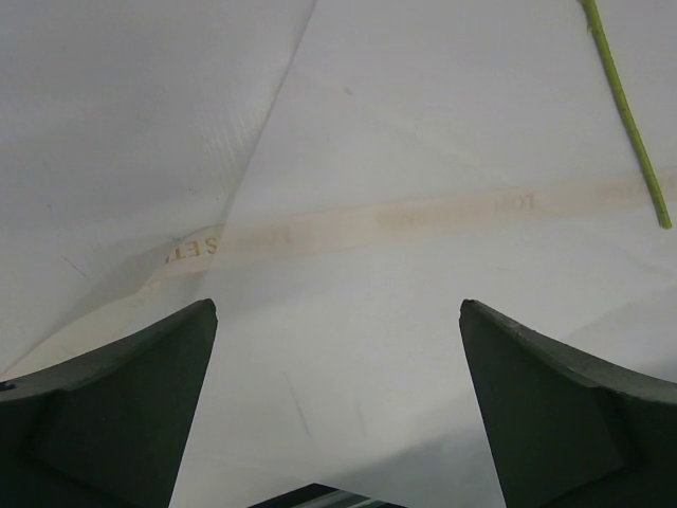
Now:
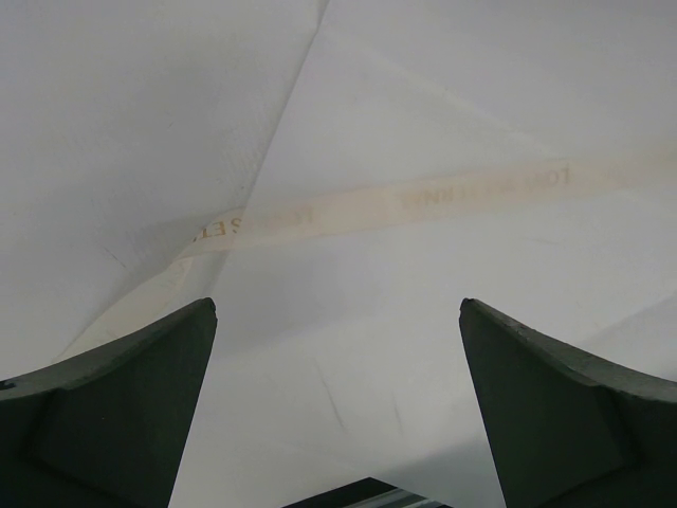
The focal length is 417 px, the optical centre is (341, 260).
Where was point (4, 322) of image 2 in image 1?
out of view
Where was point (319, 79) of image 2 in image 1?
[302, 99]
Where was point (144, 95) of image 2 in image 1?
[111, 106]
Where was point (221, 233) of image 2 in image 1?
[195, 254]
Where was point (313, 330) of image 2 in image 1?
[287, 346]
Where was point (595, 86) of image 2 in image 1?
[560, 119]
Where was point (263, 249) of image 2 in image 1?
[239, 268]
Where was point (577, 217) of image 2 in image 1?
[537, 239]
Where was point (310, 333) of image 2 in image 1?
[284, 350]
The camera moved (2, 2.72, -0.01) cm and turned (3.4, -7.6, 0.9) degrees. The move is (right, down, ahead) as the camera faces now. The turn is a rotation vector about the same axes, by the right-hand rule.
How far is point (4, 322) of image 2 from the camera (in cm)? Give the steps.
Match in image 1: out of view, so can't triangulate
Depth ≈ 24.6 cm
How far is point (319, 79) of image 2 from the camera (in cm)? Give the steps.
Match in image 1: (302, 99)
Lens distortion: small
Corrected for the turn = (302, 99) rotated by (-3.4, 7.6, -0.9) degrees = (355, 128)
Disparity in y = 128 - 79 = 49 px
Pixels from centre = 128 - 260 = -132 px
Depth = (focal length * move down - pixels from centre * move ahead) / disparity = (417 * 2.72 - (-132) * (-0.01)) / 49 = (1134.24 - 1.32) / 49 = 1132.92 / 49 = 23.1 cm
